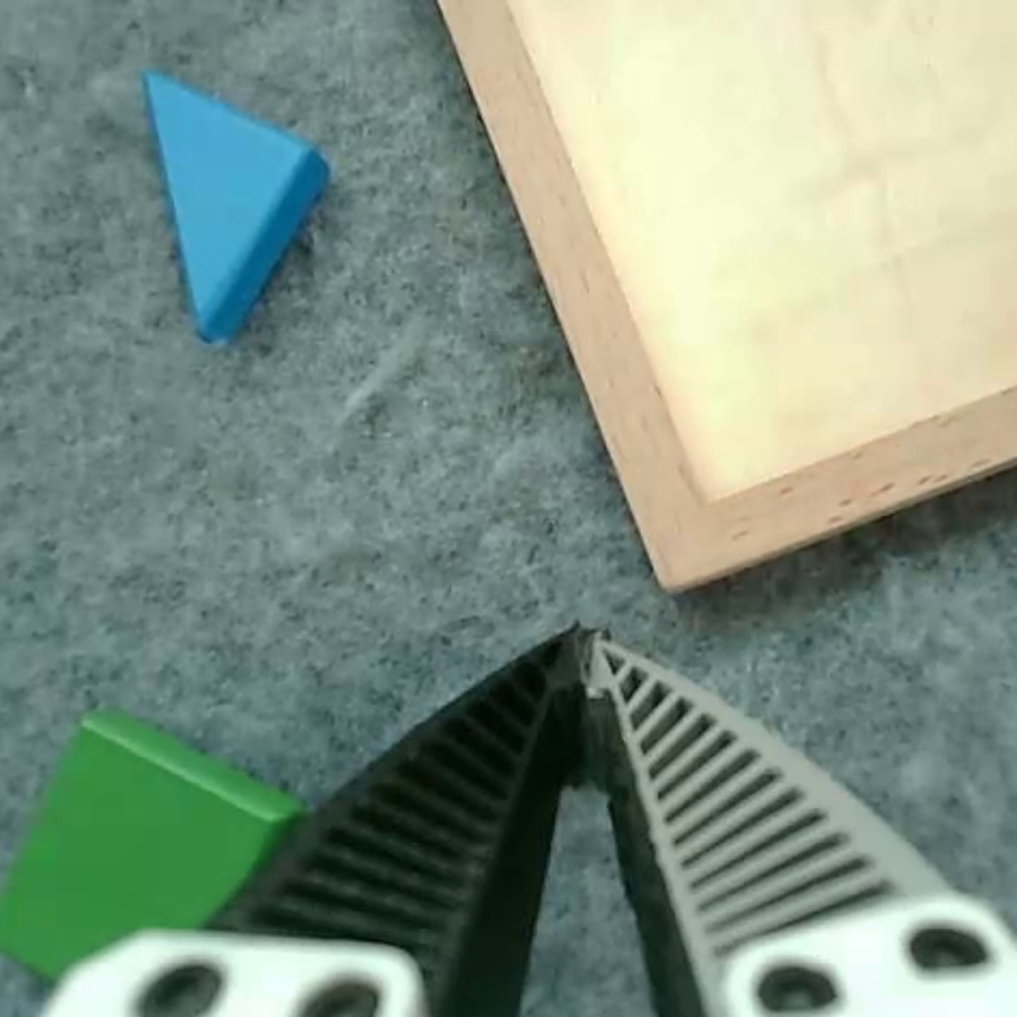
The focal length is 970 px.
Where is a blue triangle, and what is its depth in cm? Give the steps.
Location: (228, 194)
Edges: (170, 210), (328, 175)
Size in pixels = sqrt((328 - 170)^2 + (210 - 175)^2) = 162 px
Physical size: about 2.4 cm
Distance = focal length * physical size / size in pixels = 970 * 2.4 / 162 = 14.4 cm
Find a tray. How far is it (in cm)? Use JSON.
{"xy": [600, 366], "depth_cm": 14.1}
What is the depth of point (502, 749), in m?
0.104
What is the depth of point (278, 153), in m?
0.150
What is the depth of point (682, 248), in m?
0.144
